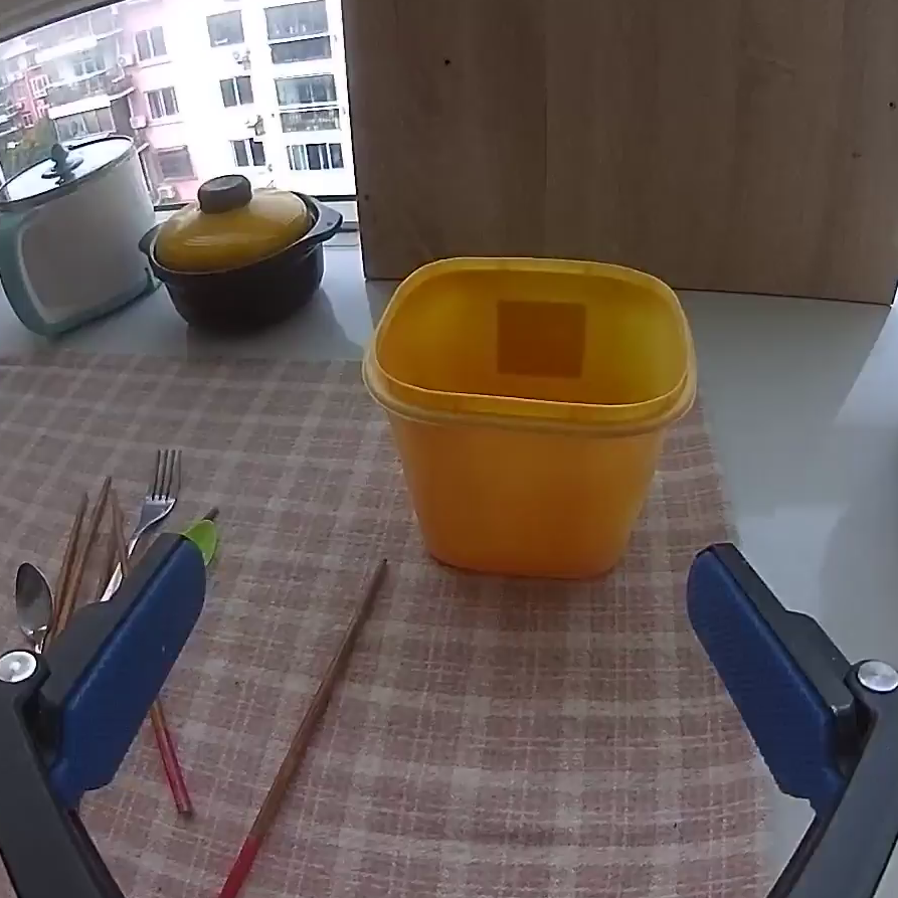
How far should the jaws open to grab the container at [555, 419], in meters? The physical width of the container at [555, 419] comes out to 0.116m.
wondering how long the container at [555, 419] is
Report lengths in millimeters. At full length, the container at [555, 419] measures close to 173mm.
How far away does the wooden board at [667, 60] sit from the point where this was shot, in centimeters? The camera is separated from the wooden board at [667, 60] by 45.3cm.
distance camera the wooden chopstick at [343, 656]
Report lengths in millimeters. The wooden chopstick at [343, 656] sits 300mm from the camera.
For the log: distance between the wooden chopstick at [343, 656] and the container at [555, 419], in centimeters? The wooden chopstick at [343, 656] and the container at [555, 419] sit about 17.7cm from each other.
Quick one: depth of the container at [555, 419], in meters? In this image, the depth of the container at [555, 419] is roughly 0.236m.
